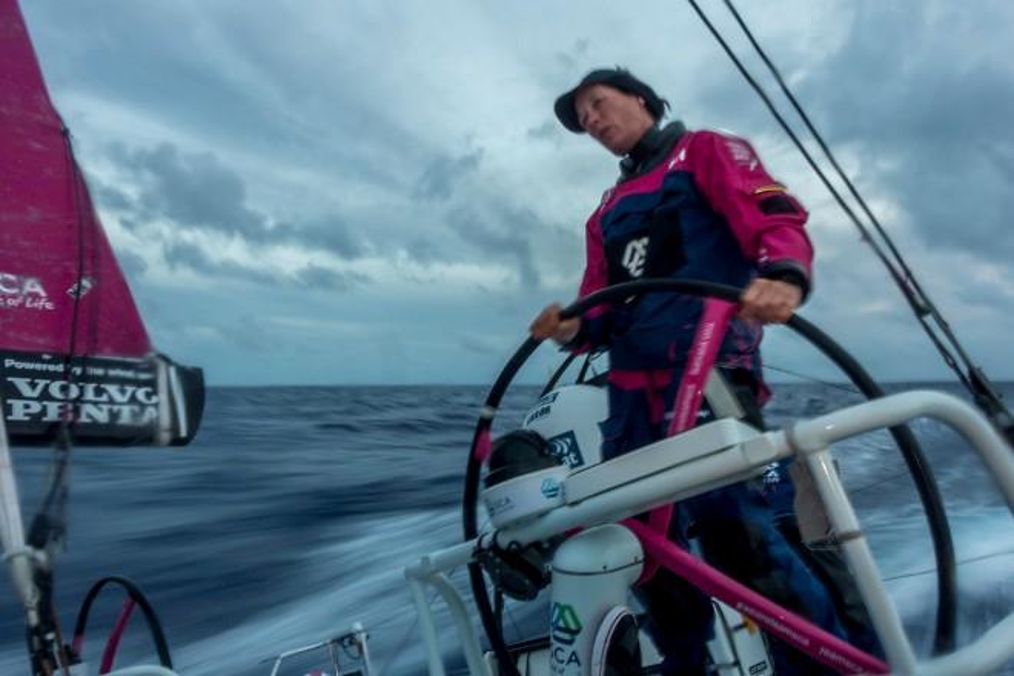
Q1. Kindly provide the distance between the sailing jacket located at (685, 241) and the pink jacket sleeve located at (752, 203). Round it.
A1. 0.3 m.

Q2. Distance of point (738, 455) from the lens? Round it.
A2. 2.7 m.

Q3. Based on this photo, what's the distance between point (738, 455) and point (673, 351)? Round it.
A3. 0.8 m.

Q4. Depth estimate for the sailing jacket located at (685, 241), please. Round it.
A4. 3.5 m.

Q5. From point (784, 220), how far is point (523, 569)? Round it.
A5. 1.1 m.

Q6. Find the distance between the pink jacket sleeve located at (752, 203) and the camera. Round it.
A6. 3.3 m.

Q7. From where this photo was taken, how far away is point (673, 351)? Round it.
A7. 3.5 m.

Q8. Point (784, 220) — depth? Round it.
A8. 3.1 m.

